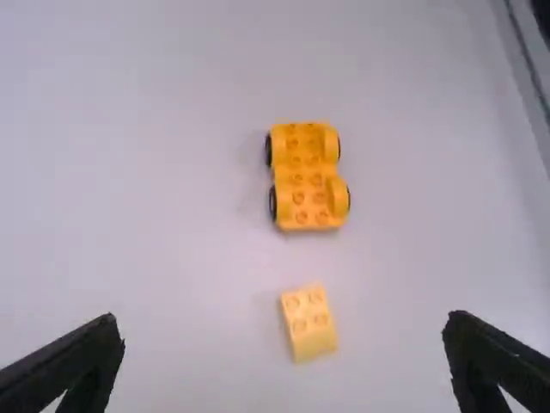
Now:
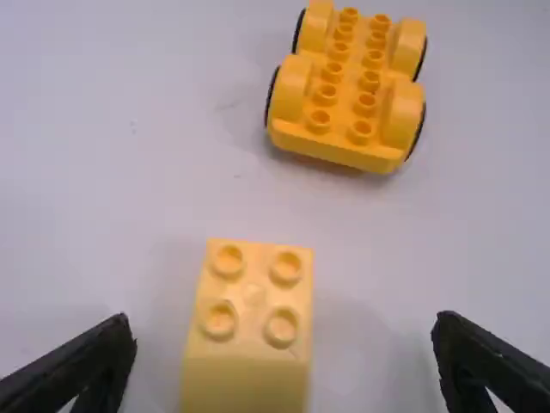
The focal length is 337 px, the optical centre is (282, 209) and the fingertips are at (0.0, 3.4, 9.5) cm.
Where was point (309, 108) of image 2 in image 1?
[296, 210]
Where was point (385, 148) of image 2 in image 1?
[335, 219]
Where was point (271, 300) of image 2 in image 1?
[314, 311]
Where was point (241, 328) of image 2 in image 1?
[307, 324]
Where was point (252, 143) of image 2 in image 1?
[263, 224]
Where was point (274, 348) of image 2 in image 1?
[321, 326]
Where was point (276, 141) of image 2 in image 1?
[282, 229]
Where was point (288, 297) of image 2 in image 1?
[320, 307]
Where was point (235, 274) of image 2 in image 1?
[296, 306]
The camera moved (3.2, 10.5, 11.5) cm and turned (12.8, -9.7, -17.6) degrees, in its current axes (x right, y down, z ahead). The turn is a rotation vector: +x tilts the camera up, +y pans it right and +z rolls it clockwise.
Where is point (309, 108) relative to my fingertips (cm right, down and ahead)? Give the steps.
Same point in image 1: (296, 210)
Lens distortion: small
Corrected for the turn = (296, 210) rotated by (-12.8, 9.7, 17.6) degrees = (342, 300)
Parallax in y = 300 - 108 = 192 px
Pixels from centre = 300 - 209 = 91 px
Depth = (focal length * move down - pixels from centre * move ahead) / parallax = (337 * 10.5 - 91 * 11.5) / 192 = (3538.5 - 1046.5) / 192 = 2492 / 192 = 13.0 cm
Right of the camera = (x - centre x) * depth / focal length = (309 - 282) * 13.0 / 337 = 1.0 cm
Down from the camera = (y - centre y) * depth / focal length = (108 - 209) * 13.0 / 337 = -3.9 cm
From the fingertips = (right, down, depth) - fingertips = (1.0, -3.9, 13.0) - (0.0, 3.4, 9.5) = (1.0, -7.3, 3.5) cm
Between the fingers? no
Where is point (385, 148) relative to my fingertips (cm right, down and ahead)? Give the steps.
Same point in image 1: (335, 219)
Lens distortion: small
Corrected for the turn = (335, 219) rotated by (-12.8, 9.7, 17.6) degrees = (380, 324)
Parallax in y = 324 - 148 = 176 px
Pixels from centre = 324 - 209 = 115 px
Depth = (focal length * move down - pixels from centre * move ahead) / parallax = (337 * 10.5 - 115 * 11.5) / 176 = (3538.5 - 1322.5) / 176 = 2216 / 176 = 12.6 cm
Right of the camera = (x - centre x) * depth / focal length = (385 - 282) * 12.6 / 337 = 3.9 cm
Down from the camera = (y - centre y) * depth / focal length = (148 - 209) * 12.6 / 337 = -2.3 cm
From the fingertips = (right, down, depth) - fingertips = (3.9, -2.3, 12.6) - (0.0, 3.4, 9.5) = (3.9, -5.7, 3.1) cm
Between the fingers? no
